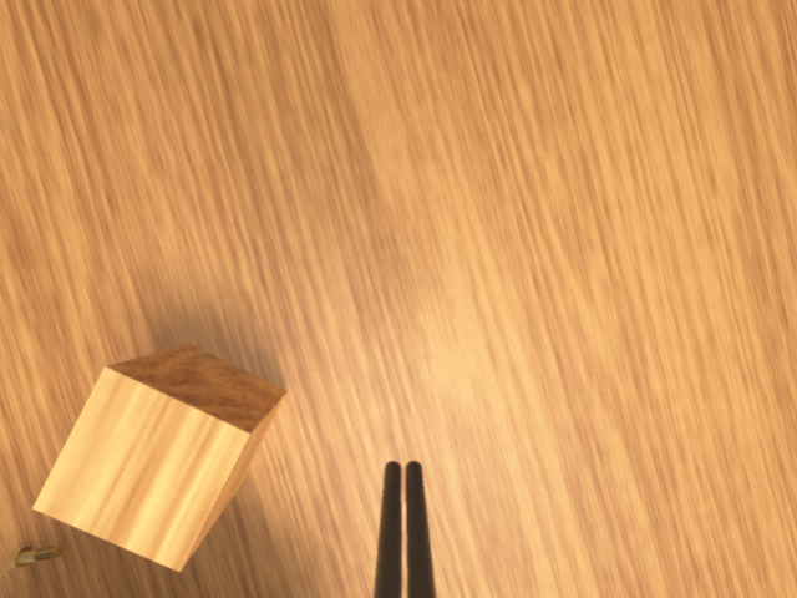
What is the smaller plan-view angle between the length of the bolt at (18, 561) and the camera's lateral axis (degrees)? 7
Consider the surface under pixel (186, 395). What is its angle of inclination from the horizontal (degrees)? 90
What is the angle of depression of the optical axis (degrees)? 86
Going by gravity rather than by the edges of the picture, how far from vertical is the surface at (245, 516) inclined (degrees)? 90
